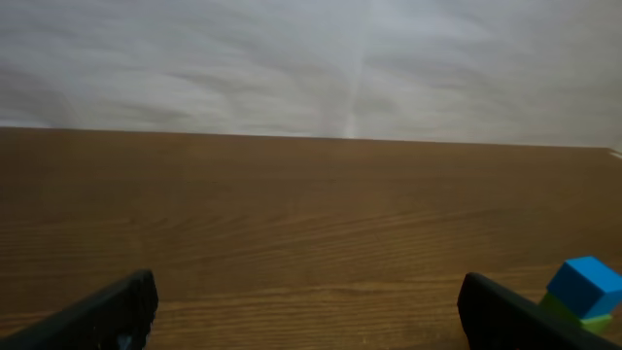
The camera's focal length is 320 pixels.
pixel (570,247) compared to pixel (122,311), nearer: pixel (122,311)
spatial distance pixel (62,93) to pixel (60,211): 26.7cm
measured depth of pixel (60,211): 37.0cm
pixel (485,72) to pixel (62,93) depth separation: 13.5cm
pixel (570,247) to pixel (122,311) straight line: 55.6cm
